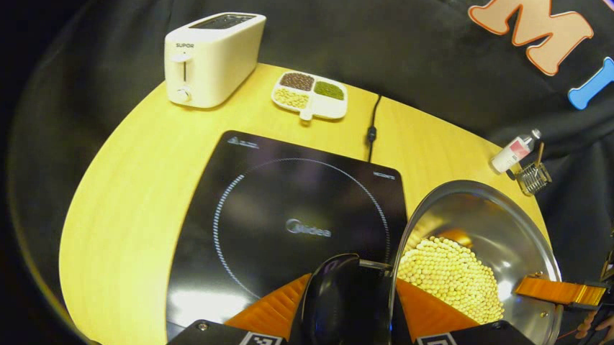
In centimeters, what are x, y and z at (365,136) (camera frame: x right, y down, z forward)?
(11.0, -8.0, 42.5)

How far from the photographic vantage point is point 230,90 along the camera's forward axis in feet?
1.30

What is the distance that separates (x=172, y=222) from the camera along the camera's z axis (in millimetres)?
248

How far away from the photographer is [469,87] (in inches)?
17.37

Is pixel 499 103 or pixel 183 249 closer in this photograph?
pixel 183 249

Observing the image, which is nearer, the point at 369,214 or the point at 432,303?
the point at 432,303

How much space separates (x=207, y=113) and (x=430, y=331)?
16.95 inches

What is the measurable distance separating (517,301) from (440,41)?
568 millimetres

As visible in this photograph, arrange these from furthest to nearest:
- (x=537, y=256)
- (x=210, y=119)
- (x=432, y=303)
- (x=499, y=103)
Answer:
(x=499, y=103) → (x=210, y=119) → (x=537, y=256) → (x=432, y=303)

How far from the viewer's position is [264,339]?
0.201 ft

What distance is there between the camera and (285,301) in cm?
10.2

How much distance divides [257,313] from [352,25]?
0.54 meters

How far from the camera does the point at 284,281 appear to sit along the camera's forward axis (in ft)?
0.64

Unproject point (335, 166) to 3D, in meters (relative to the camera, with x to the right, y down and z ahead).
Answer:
(0.037, -0.009, 0.295)

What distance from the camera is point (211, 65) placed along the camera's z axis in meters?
0.30

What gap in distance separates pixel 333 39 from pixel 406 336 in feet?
1.82

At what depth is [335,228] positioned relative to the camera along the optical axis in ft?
0.79

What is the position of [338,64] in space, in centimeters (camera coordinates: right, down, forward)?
(6.3, -29.2, 48.6)

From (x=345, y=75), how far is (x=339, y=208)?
16.02 inches

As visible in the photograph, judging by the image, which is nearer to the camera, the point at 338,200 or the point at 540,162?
the point at 338,200

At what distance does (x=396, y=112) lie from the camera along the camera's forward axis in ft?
1.69

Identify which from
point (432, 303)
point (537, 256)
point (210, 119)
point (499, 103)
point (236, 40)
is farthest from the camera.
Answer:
point (499, 103)

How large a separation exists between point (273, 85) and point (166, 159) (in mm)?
283
